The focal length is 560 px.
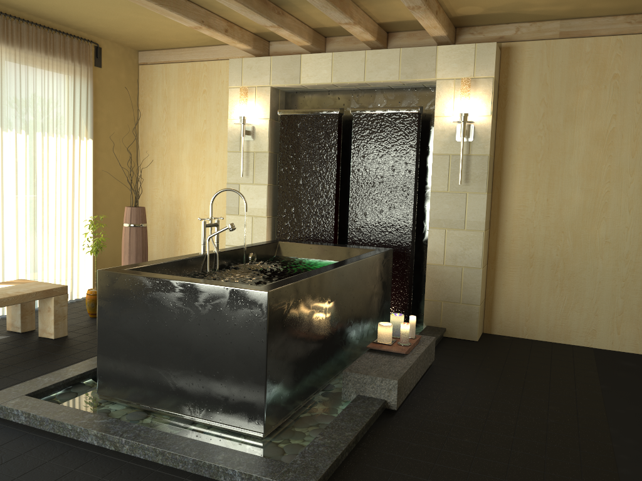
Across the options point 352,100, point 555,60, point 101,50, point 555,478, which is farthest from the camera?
point 101,50

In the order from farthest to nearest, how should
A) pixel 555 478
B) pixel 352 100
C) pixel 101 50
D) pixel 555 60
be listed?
pixel 101 50
pixel 352 100
pixel 555 60
pixel 555 478

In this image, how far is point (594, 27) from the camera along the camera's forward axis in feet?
14.4

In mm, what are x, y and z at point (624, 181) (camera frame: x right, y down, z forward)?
(2399, -402, 4399)

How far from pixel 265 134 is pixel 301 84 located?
0.57 m

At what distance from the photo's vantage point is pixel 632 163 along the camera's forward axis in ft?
14.3

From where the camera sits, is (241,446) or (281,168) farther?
(281,168)

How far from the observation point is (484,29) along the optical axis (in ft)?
15.5

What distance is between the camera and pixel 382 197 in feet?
16.0

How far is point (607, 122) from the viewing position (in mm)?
4420

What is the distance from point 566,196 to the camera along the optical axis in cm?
457

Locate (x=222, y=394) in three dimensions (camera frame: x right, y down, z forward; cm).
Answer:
(-49, 81, 277)

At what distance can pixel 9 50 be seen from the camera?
15.5 feet

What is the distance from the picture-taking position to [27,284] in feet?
14.1

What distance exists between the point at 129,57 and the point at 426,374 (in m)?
4.63

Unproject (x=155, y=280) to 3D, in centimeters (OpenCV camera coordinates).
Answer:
(-86, 25, 289)

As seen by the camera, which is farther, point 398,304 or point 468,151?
point 398,304

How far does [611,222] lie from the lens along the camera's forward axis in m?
4.45

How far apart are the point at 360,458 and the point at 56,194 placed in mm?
4050

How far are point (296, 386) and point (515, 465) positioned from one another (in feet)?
3.74

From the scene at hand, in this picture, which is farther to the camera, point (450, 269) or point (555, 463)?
point (450, 269)

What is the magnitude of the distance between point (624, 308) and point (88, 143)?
5.12 m

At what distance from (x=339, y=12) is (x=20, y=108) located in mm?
2919
